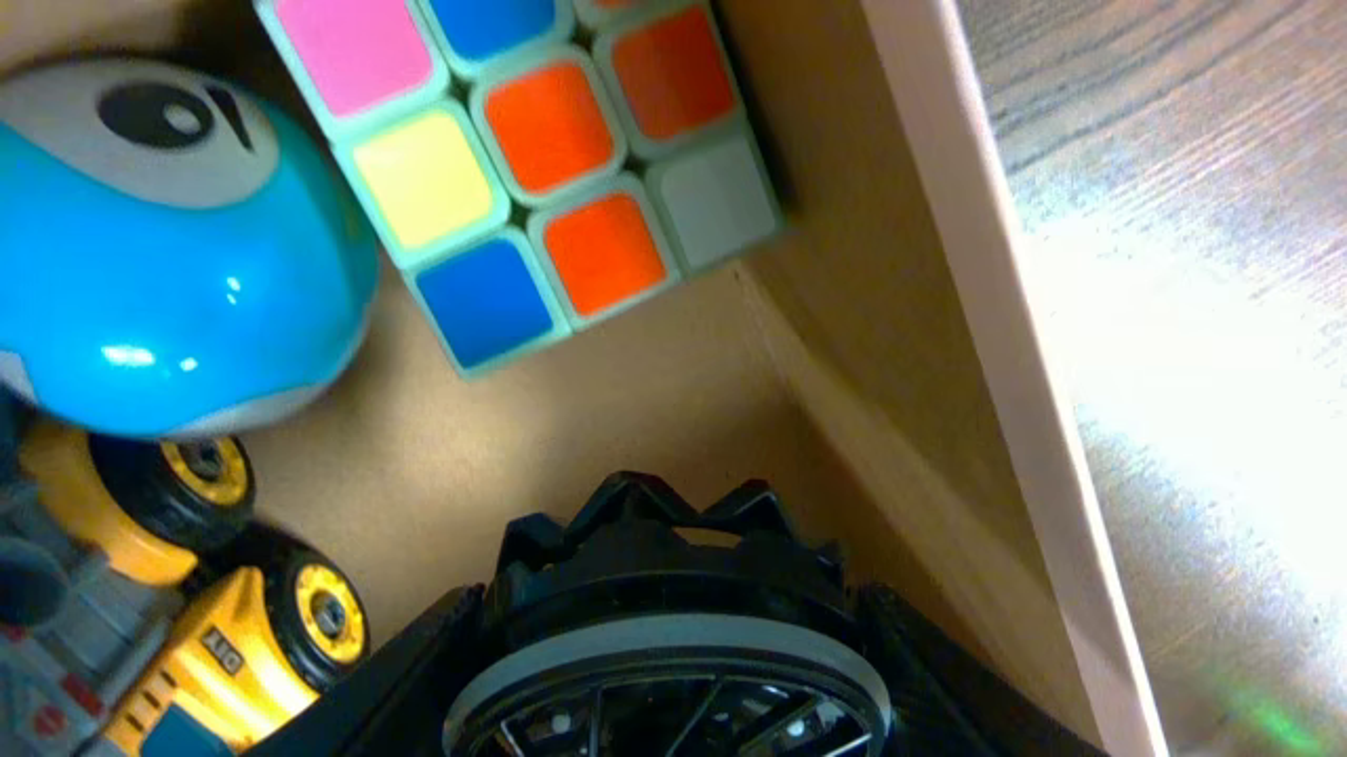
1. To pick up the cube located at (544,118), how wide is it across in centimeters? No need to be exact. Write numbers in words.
two centimetres
